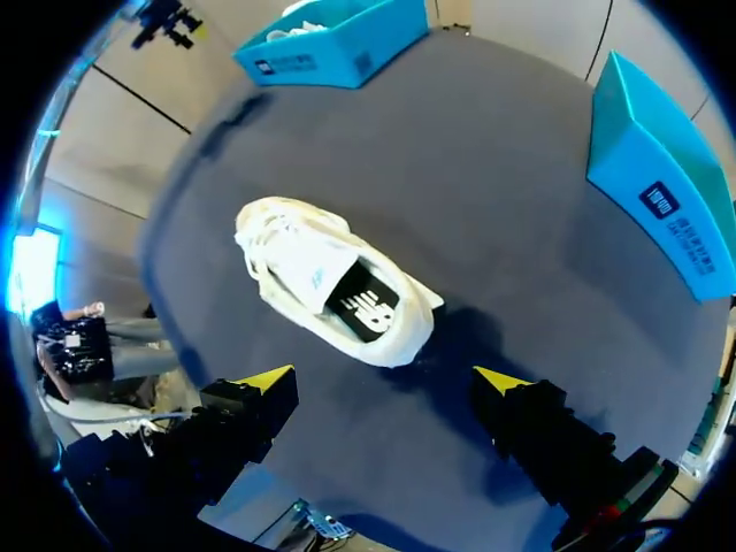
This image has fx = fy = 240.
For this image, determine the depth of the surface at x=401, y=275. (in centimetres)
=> ~18.4 cm
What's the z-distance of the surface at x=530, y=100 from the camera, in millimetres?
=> ~263 mm
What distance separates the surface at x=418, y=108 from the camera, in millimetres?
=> ~302 mm
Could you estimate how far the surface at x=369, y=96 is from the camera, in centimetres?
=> ~32.7 cm
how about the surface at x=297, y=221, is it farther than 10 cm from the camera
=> yep
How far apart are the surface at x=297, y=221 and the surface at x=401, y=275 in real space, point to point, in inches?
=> ~4.1 in
